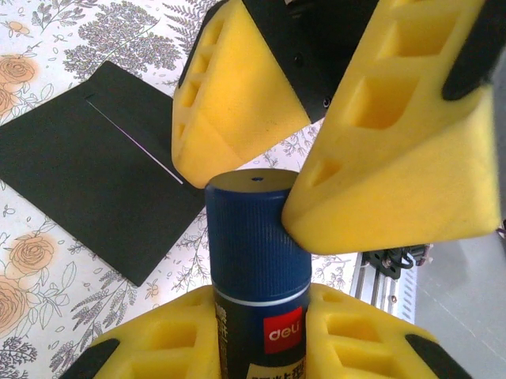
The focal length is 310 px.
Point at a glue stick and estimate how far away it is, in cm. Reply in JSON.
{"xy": [257, 268], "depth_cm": 6.7}
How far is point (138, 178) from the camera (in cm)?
30.2
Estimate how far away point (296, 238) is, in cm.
6.4
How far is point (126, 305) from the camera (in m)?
0.26
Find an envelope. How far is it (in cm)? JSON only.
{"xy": [95, 181], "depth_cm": 27.8}
